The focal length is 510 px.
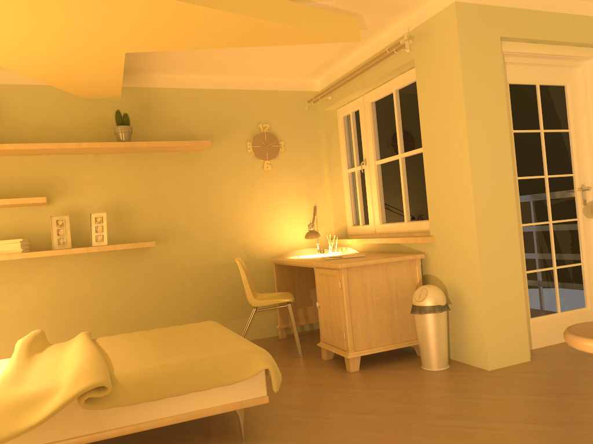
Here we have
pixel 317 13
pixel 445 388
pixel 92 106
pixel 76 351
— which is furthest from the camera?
pixel 92 106

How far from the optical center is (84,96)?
401 cm

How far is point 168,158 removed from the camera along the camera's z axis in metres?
4.45

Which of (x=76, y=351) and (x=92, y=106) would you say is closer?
(x=76, y=351)

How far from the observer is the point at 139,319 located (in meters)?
4.30

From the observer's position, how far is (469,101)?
3.20m

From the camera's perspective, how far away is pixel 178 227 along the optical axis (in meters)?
4.46

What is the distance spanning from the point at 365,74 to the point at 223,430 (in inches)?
116

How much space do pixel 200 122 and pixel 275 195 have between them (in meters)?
0.95

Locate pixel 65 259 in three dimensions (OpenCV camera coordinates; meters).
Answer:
(-1.85, 0.30, 4.11)

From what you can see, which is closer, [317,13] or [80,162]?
[317,13]

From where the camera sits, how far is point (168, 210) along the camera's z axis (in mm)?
4433

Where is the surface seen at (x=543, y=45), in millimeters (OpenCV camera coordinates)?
(1702, -1219, 3540)

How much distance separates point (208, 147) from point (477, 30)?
230cm

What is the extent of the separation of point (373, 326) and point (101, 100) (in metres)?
2.86

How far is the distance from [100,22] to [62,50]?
19.2 inches

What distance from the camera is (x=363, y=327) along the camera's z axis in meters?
3.46

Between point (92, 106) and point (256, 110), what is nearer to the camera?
point (92, 106)

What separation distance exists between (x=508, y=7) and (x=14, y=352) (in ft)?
11.7

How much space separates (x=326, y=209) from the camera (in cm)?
501

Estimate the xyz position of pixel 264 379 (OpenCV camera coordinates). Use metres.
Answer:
(-0.15, 0.74, 2.42)

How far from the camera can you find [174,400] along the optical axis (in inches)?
88.8

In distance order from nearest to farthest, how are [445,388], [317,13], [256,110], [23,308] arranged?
[445,388]
[317,13]
[23,308]
[256,110]
